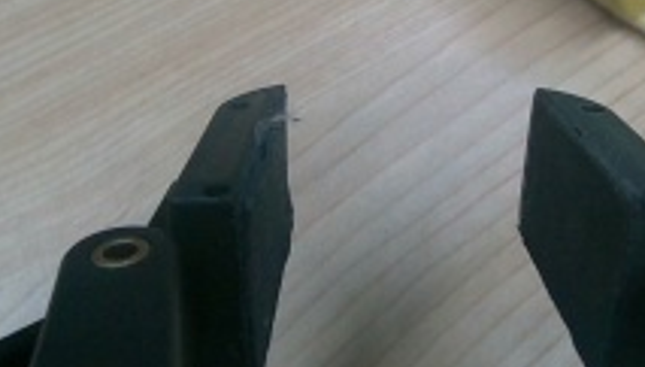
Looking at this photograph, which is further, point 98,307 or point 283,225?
point 283,225

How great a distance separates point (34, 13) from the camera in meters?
0.170

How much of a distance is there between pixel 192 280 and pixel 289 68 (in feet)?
0.302

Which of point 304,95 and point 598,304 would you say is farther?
point 304,95

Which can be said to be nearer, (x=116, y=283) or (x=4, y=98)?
(x=116, y=283)

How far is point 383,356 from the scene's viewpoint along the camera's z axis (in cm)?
13.1

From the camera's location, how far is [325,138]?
0.500ft

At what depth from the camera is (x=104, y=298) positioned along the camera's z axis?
0.066m

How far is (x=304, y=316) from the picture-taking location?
135 mm

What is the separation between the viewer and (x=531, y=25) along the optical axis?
0.165 m

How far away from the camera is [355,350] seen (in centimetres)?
13.2

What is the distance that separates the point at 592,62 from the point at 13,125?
0.141 meters

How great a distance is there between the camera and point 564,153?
88mm

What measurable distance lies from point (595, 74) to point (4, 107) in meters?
0.144

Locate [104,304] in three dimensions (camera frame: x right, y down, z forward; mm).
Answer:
(-21, 12, 65)

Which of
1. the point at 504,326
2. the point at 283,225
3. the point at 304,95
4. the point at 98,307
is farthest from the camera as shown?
the point at 304,95

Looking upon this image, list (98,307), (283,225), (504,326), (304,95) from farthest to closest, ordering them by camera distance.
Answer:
(304,95) → (504,326) → (283,225) → (98,307)

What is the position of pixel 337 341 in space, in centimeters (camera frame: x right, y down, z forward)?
(0.3, 3.1, 13.3)

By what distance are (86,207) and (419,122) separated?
7.7 cm

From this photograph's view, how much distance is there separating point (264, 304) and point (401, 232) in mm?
61

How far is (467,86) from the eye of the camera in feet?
0.517

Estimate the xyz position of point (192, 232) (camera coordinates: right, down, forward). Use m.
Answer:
(-0.015, 0.005, 0.076)
